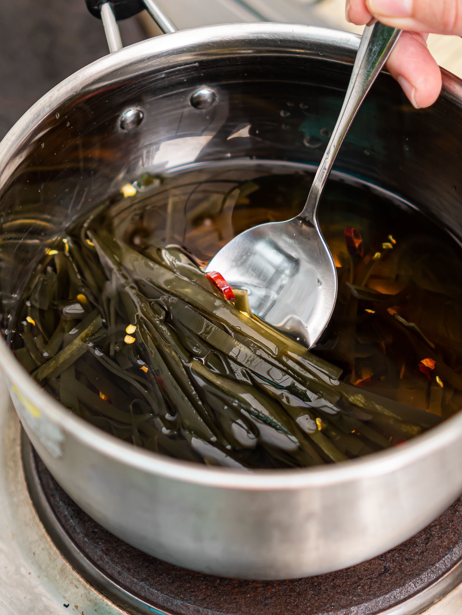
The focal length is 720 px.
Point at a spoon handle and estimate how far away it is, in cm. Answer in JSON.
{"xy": [352, 102], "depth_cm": 25.3}
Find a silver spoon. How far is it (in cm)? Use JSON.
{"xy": [299, 241], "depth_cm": 28.1}
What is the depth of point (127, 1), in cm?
26.7
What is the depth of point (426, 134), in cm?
27.6
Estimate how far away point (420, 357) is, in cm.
26.1
